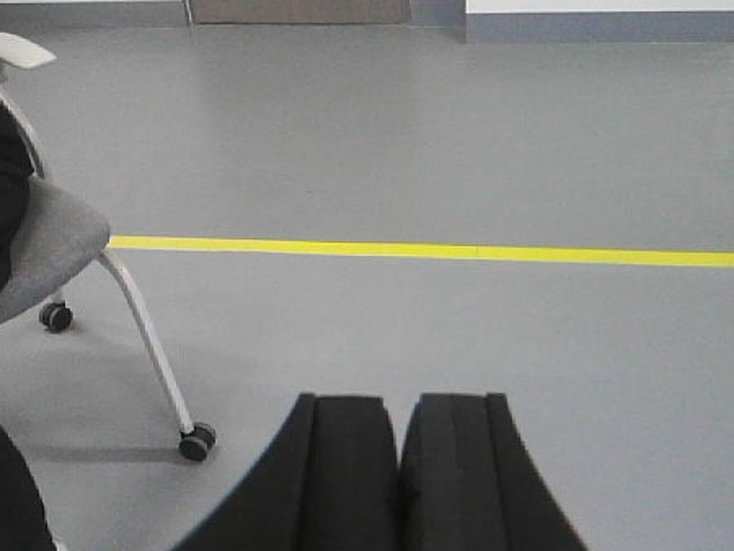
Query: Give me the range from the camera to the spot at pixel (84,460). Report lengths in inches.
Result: about 54.9 inches
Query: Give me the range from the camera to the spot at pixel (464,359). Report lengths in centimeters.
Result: about 151.4 centimeters
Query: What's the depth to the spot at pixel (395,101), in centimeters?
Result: about 258.2 centimeters
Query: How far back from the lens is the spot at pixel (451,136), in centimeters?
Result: about 233.5 centimeters
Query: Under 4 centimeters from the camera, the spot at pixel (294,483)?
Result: no
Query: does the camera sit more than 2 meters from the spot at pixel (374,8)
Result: yes
